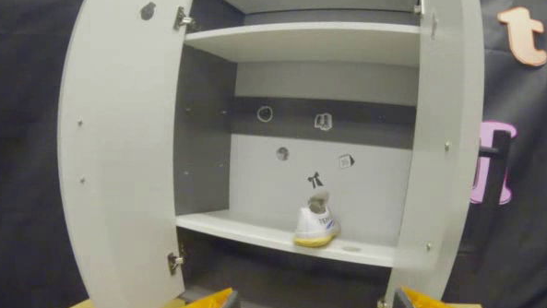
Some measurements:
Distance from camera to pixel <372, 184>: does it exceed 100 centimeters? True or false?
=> false
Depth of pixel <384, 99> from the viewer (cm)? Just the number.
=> 68.9
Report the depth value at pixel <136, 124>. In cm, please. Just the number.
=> 50.3
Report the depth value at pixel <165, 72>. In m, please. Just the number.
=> 0.547
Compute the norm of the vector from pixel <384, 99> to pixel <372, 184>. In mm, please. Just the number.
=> 250
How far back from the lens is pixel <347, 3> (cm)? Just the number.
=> 62.7
